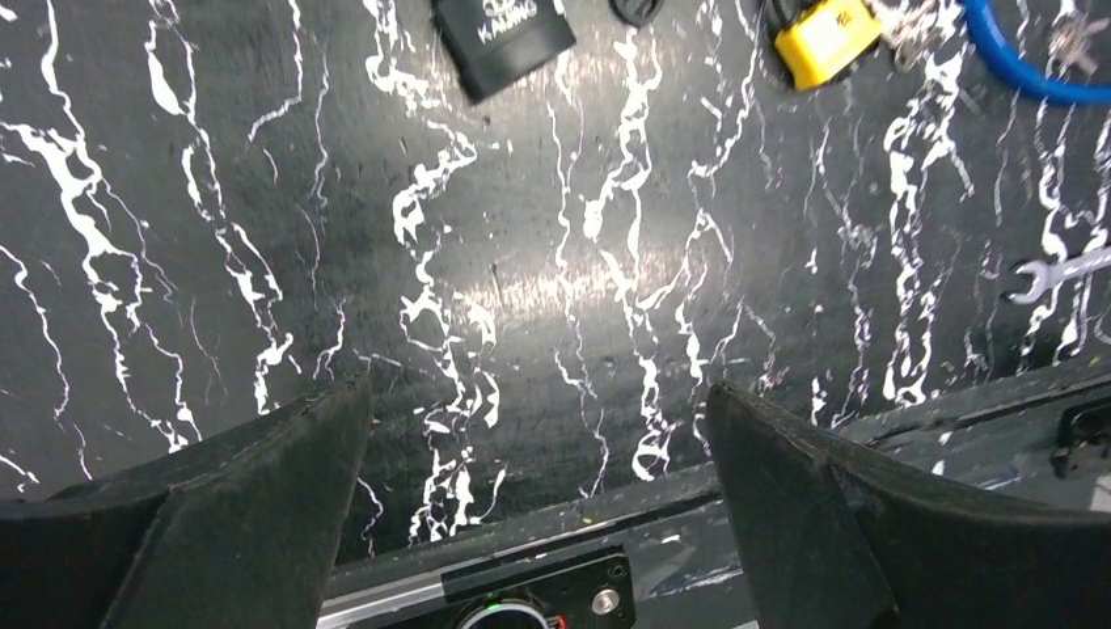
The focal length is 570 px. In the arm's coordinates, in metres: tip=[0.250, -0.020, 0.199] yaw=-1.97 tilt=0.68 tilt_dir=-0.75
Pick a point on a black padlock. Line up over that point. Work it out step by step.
Black padlock: at (507, 36)
Going straight down, the gripper lands at: (453, 273)
Gap right in the image ≈ 0.027 m
Gap up in the image ≈ 0.120 m
Image right, in the arm's axes = (cos(yaw), sin(yaw)) = (cos(-1.97), sin(-1.97)) = (-0.389, -0.921)
Image up, in the arm's axes = (-sin(yaw), cos(yaw)) = (0.921, -0.389)
Move = gap right × image right + gap up × image up = 0.027 × (-0.389, -0.921) + 0.120 × (0.921, -0.389) = (0.100, -0.072) m
Target = tip + move = (0.250, -0.020) + (0.100, -0.072) = (0.350, -0.092) m
Length of the move = √(0.100² + (-0.072)²) = 0.123 m
Already lined up (within 0.02 m)? 0.123 ≥ 0.02, so no
